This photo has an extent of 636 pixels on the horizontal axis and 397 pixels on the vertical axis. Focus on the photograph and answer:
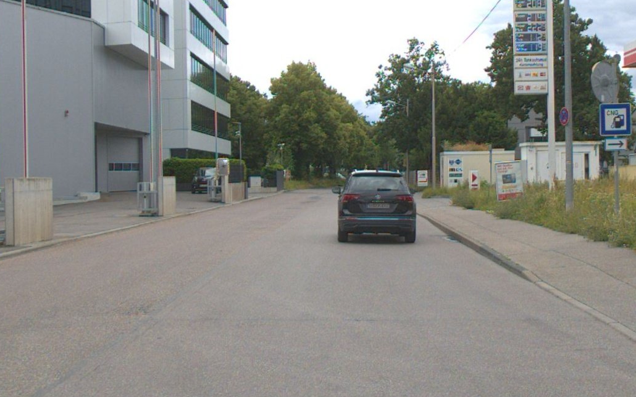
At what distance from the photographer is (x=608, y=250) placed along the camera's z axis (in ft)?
53.6

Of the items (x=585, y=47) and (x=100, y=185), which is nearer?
(x=100, y=185)

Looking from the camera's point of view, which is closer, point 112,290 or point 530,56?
point 112,290

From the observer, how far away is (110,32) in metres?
56.5

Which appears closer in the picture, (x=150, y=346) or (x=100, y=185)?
(x=150, y=346)

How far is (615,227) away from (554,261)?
2.93 metres

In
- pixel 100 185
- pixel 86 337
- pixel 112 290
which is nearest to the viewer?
pixel 86 337

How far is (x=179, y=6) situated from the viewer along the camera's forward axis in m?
75.0

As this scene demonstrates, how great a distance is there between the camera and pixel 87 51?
176 ft

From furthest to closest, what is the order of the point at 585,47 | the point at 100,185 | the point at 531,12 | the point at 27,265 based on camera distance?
the point at 585,47 > the point at 100,185 > the point at 531,12 > the point at 27,265

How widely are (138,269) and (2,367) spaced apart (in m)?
8.11

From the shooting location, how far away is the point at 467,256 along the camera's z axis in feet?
61.0

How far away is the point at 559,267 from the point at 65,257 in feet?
30.6

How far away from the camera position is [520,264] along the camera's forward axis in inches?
631

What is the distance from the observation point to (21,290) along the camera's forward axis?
44.0ft

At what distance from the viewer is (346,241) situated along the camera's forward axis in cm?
2257

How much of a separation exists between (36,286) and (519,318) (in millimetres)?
6775

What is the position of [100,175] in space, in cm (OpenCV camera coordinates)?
(-1382, -142, 6437)

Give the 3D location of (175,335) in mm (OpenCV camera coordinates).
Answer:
(-1360, 1240, 9620)

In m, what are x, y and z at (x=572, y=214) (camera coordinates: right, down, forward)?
(5.56, 0.33, 21.57)

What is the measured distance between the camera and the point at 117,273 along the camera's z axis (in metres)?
15.4

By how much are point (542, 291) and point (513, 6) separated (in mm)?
25463

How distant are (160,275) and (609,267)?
21.8 ft
